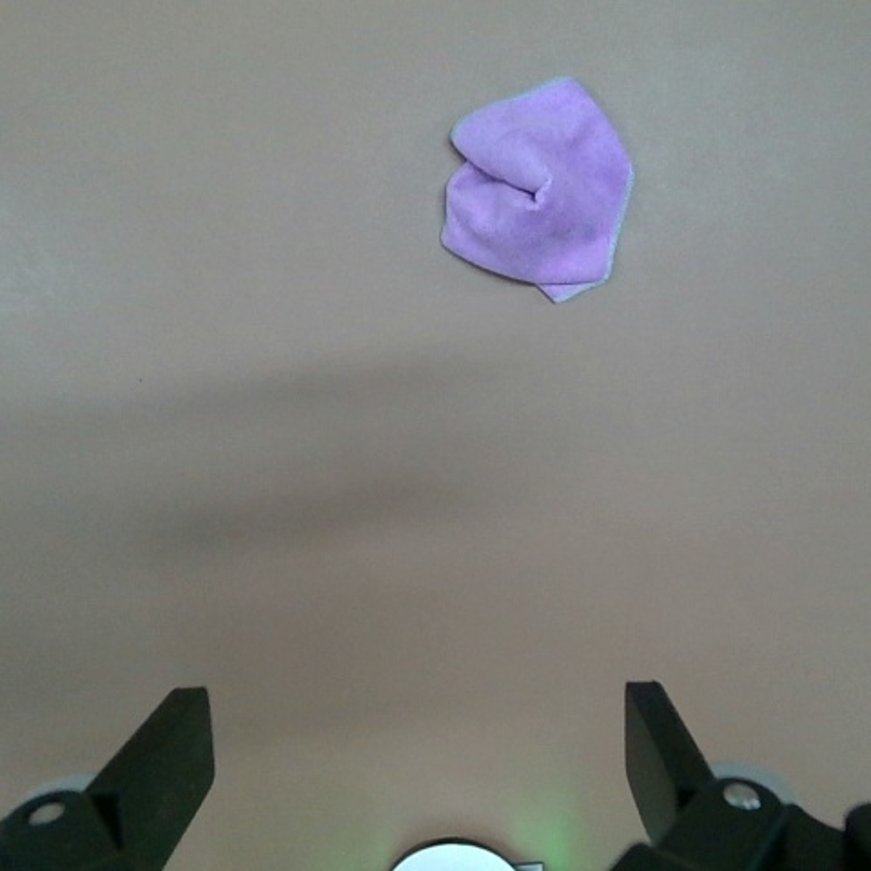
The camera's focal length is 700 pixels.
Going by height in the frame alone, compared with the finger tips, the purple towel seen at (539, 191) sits higher.
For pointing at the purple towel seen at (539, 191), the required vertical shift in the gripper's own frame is up.
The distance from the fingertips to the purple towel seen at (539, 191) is 0.421 meters.
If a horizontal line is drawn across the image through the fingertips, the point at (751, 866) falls below it.
